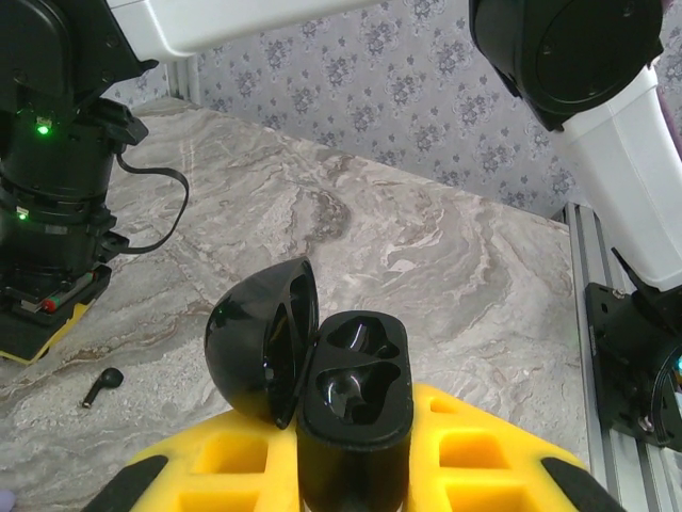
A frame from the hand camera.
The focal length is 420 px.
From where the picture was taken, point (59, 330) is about 29 centimeters away.
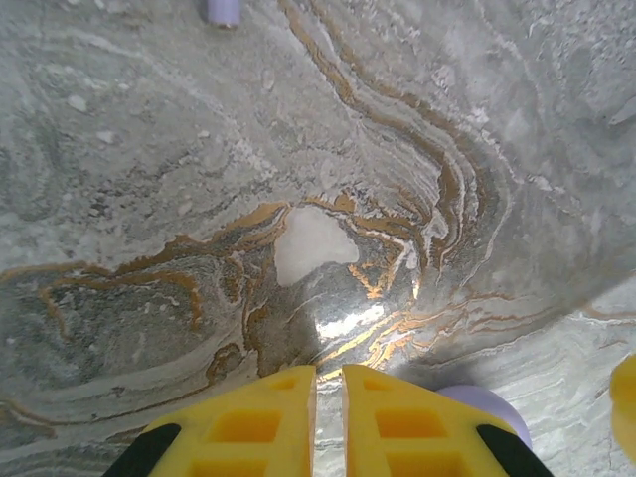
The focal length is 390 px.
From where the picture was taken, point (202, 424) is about 6 centimeters away.
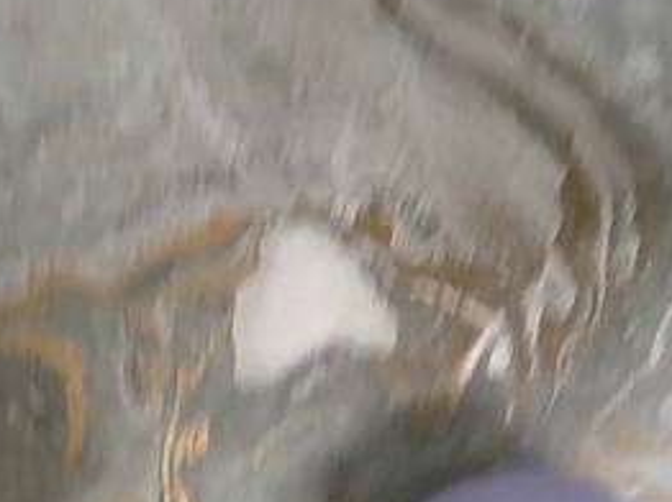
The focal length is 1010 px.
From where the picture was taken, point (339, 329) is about 12 centimeters away.
